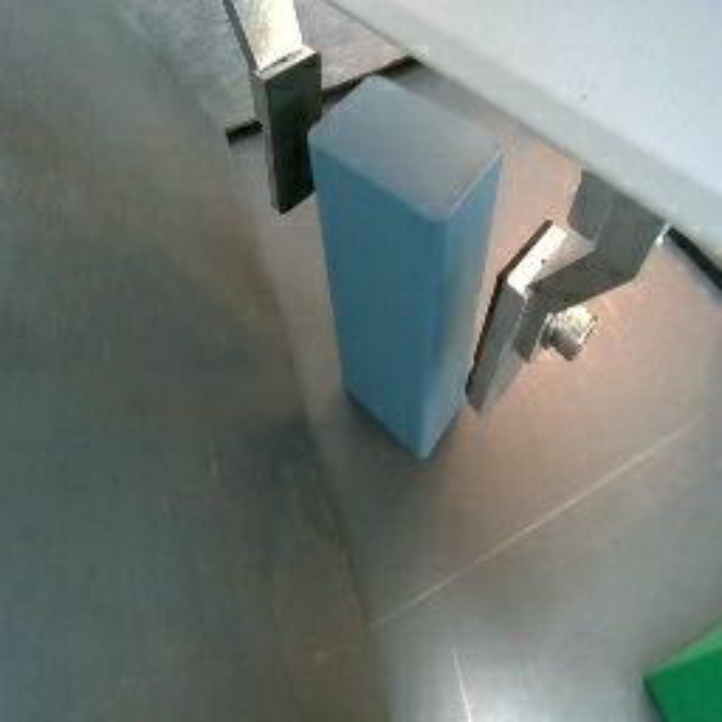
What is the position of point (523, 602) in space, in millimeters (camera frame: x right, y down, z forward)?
(63, 66, 163)

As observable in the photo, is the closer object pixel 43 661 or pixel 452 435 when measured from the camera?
pixel 43 661

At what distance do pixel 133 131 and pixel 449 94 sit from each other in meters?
0.207

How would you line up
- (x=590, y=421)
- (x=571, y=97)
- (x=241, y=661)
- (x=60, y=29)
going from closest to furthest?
(x=571, y=97) → (x=241, y=661) → (x=590, y=421) → (x=60, y=29)

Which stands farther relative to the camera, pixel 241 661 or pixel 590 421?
pixel 590 421

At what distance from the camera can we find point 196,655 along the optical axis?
11.1 centimetres

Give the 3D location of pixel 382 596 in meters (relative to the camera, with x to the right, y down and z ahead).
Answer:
(0.011, 0.067, 0.168)

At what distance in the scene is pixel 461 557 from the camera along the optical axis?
0.172 m

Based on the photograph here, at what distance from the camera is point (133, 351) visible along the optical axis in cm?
14.7

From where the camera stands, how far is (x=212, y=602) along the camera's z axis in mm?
122

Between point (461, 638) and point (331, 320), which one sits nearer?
point (461, 638)

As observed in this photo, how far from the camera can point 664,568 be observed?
0.537 ft

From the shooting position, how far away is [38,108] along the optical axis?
6.91 inches

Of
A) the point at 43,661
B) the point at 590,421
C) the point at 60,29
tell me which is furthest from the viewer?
the point at 60,29

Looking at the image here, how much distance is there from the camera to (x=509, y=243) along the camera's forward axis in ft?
0.793

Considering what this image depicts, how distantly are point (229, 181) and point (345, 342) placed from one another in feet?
0.427

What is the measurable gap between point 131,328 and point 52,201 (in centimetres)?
4.6

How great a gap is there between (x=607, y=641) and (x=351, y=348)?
123 mm

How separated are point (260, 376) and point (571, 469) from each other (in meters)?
0.134

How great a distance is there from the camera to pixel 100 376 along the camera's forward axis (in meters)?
0.133

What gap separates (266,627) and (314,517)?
0.042 meters

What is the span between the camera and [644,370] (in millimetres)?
200

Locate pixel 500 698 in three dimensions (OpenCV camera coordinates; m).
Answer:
(0.051, 0.086, 0.150)
